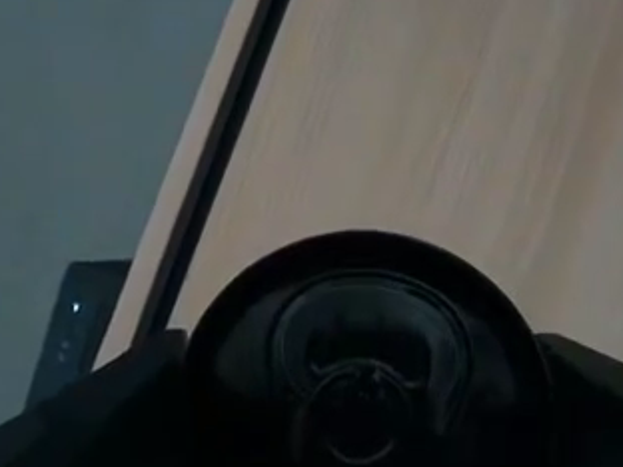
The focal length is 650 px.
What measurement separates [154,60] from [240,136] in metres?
1.116

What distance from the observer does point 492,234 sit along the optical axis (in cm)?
25.0

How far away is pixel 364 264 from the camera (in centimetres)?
9.5

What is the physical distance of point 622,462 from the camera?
0.082 metres

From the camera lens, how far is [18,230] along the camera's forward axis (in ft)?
4.200

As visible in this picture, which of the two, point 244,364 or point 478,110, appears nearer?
point 244,364

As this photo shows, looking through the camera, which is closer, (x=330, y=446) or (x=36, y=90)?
(x=330, y=446)

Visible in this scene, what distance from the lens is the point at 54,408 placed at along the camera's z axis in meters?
0.071

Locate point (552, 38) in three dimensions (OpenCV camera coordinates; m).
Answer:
(0.098, -0.079, 0.263)

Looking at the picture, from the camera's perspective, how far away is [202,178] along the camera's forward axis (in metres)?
0.306

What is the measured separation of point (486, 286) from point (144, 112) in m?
1.269

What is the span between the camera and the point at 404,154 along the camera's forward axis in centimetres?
26.2

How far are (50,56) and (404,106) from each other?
1.268 meters

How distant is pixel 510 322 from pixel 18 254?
132.1 cm

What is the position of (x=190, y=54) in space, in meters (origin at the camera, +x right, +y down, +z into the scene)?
(-0.240, -0.354, 1.298)

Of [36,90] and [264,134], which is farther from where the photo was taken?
[36,90]

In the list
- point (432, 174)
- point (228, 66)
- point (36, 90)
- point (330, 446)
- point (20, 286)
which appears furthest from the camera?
point (36, 90)

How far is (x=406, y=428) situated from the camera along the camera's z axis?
90 mm

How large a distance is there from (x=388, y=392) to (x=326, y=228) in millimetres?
171

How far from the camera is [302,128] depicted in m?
0.270

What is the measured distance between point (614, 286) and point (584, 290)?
0.011 metres

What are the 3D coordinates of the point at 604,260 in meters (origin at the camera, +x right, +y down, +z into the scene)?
(0.111, 0.010, 0.242)

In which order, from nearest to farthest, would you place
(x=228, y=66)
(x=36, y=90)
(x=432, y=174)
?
1. (x=432, y=174)
2. (x=228, y=66)
3. (x=36, y=90)
